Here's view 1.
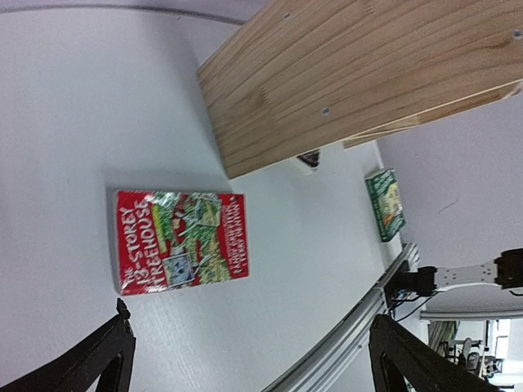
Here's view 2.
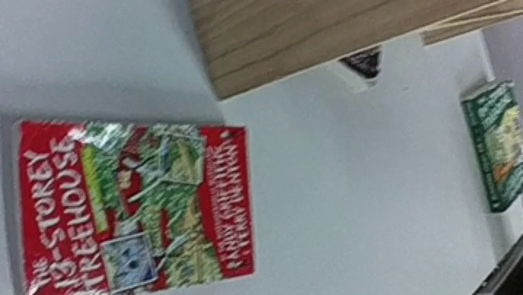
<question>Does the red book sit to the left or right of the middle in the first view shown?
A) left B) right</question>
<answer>A</answer>
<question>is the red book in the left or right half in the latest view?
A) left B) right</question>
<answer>A</answer>
